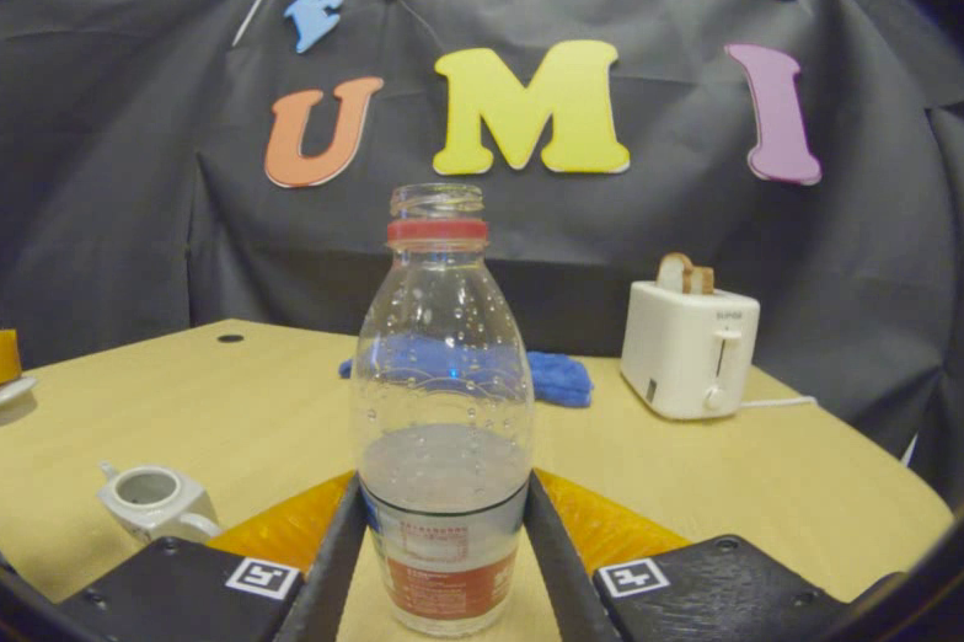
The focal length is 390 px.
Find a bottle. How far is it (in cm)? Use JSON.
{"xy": [443, 384], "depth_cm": 10.1}
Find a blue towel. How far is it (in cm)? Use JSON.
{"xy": [563, 386], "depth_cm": 49.0}
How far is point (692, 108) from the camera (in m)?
0.513
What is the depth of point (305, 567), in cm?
6.9
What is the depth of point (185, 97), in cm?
95.2
